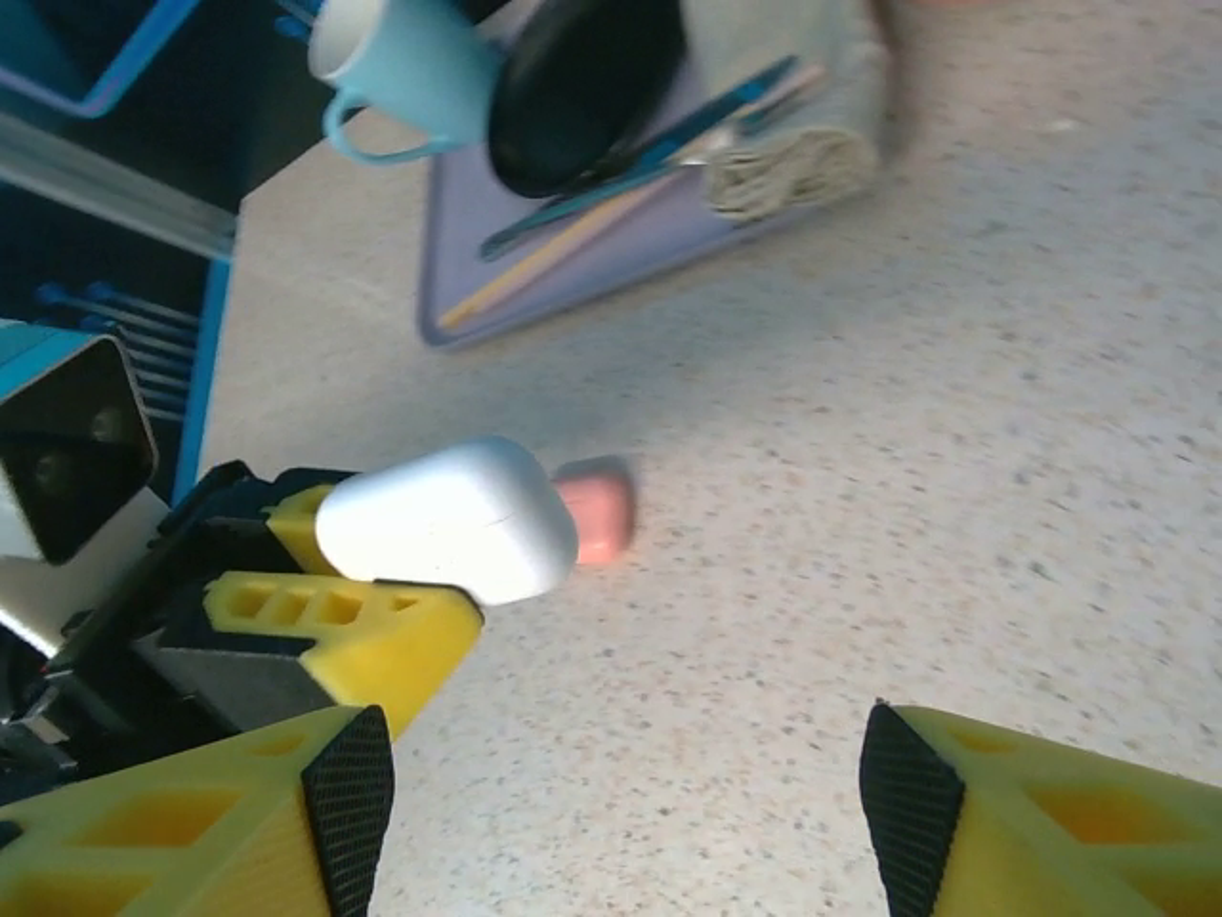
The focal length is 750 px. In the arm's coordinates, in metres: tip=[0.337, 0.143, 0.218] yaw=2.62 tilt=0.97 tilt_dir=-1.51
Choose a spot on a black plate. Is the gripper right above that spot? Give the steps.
Black plate: pixel (592, 65)
Going straight down, the gripper lands at: (1017, 712)
Error right in the image ≈ -0.162 m
Error up in the image ≈ 0.356 m
Image right, in the arm's axes = (cos(yaw), sin(yaw)) = (cos(2.62), sin(2.62)) = (-0.867, 0.498)
Image up, in the arm's axes = (-sin(yaw), cos(yaw)) = (-0.498, -0.867)
Move = error right × image right + error up × image up = -0.162 × (-0.867, 0.498) + 0.356 × (-0.498, -0.867) = (-0.037, -0.389) m
Target = tip + move = (0.337, 0.143) + (-0.037, -0.389) = (0.300, -0.246) m
Length of the move = √((-0.037)² + (-0.389)²) = 0.391 m
Lined up (within 0.02 m)? 0.391 ≥ 0.02, so no
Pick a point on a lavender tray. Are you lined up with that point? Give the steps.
Lavender tray: pixel (673, 228)
Going straight down, the gripper lands at: (1017, 712)
Error right in the image ≈ -0.121 m
Error up in the image ≈ 0.235 m
Image right, in the arm's axes = (cos(yaw), sin(yaw)) = (cos(2.62), sin(2.62)) = (-0.867, 0.498)
Image up, in the arm's axes = (-sin(yaw), cos(yaw)) = (-0.498, -0.867)
Move = error right × image right + error up × image up = -0.121 × (-0.867, 0.498) + 0.235 × (-0.498, -0.867) = (-0.012, -0.264) m
Target = tip + move = (0.337, 0.143) + (-0.012, -0.264) = (0.325, -0.121) m
Length of the move = √((-0.012)² + (-0.264)²) = 0.264 m
Lined up (within 0.02 m)? 0.264 ≥ 0.02, so no
